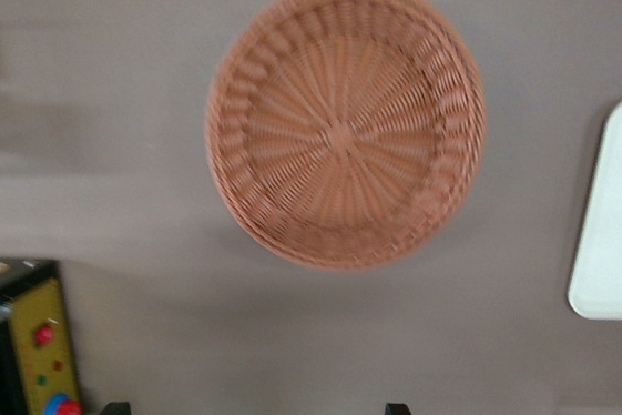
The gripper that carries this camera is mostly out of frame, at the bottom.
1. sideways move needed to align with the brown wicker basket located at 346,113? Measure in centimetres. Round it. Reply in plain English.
The horizontal offset in the image from the tool tip to the brown wicker basket located at 346,113 is 7 centimetres to the right.
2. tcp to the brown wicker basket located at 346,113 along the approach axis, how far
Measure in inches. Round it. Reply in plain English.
The gripper's remaining advance to be level with the brown wicker basket located at 346,113 is 14 inches.
